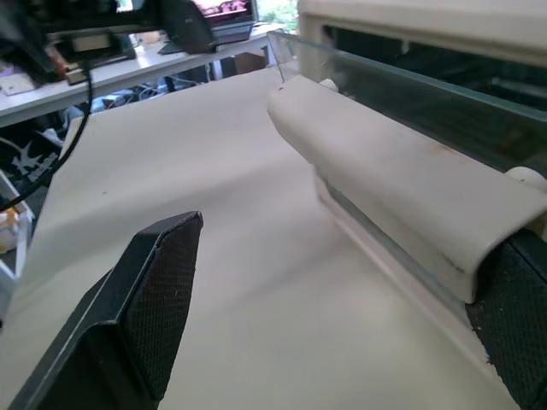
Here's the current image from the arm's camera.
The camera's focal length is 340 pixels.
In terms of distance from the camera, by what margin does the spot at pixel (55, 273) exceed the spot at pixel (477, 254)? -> The spot at pixel (55, 273) is farther by 26.8 centimeters.
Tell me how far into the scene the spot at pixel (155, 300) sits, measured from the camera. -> Roughly 6.8 centimeters.
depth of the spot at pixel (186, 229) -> It's roughly 9.0 centimeters from the lens.
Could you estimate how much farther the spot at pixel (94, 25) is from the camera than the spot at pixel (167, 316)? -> Depth difference is 11.9 centimeters.
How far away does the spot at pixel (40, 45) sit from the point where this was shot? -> I'd say 17.7 centimeters.
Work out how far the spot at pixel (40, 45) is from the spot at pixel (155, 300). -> Best guess: 17.9 centimeters.
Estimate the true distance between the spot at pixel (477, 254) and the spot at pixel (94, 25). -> I get 22.1 centimeters.
